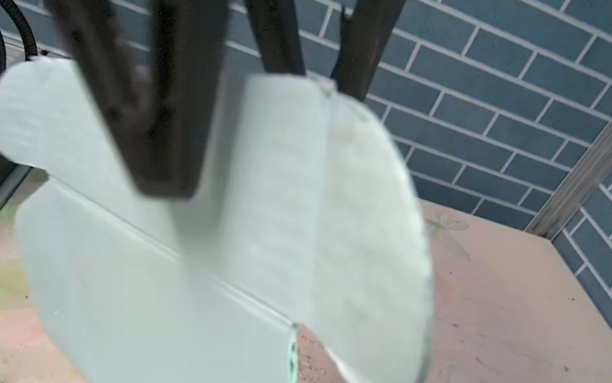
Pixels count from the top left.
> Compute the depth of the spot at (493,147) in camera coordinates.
73.9 cm
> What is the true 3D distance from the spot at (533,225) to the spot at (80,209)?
80.4 cm
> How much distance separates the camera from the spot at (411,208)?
6.5 cm
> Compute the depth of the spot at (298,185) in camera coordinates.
8.1 cm
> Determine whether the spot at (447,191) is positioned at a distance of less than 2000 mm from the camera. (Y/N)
Y
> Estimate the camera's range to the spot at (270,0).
14.3 cm
